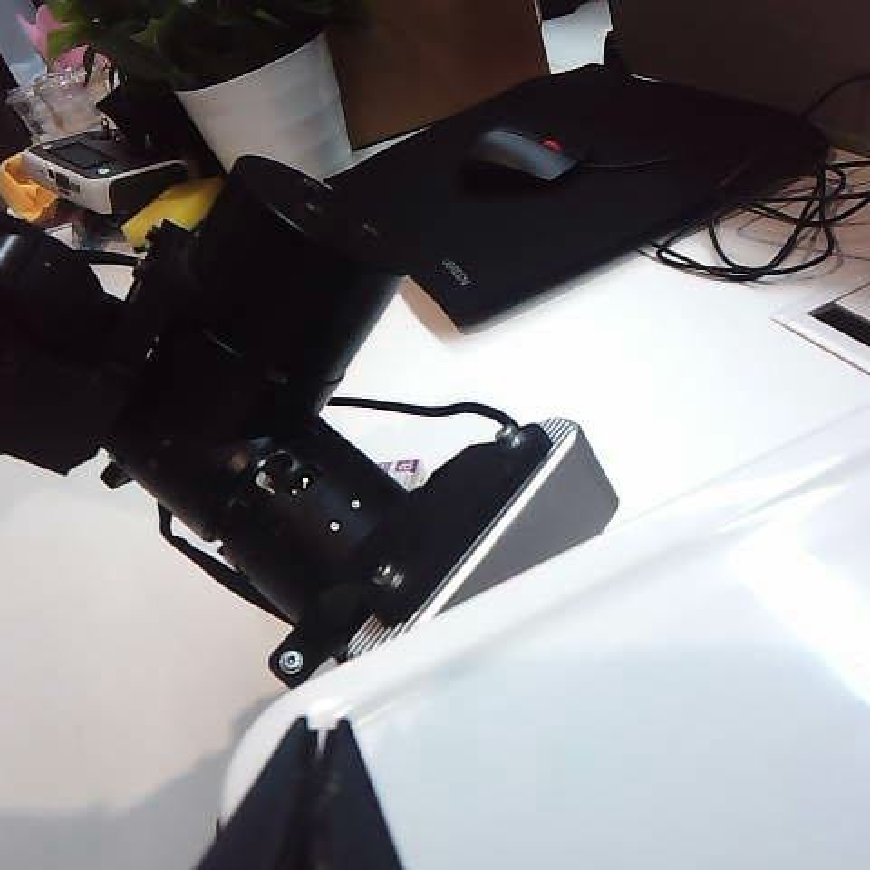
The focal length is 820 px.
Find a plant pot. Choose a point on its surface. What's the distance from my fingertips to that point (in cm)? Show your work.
Where the fingertips would meet: at (324, 753), depth ≈ 9.6 cm
Plant pot: at (280, 113), depth ≈ 79.2 cm
Forward = object depth - fingertip depth = 79.2 - 9.6 = 69.6 cm
Right of the fingertips ≈ -10.8 cm
Down from the fingertips ≈ -34.3 cm
Total distance = √(forward² + right² + down²) = √(69.6² + (-10.8)² + (-34.3)²) = 78.3 cm
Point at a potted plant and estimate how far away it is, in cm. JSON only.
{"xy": [249, 67], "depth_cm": 77.9}
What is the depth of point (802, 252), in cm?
49.3
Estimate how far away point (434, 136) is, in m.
0.808
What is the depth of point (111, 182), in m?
0.903
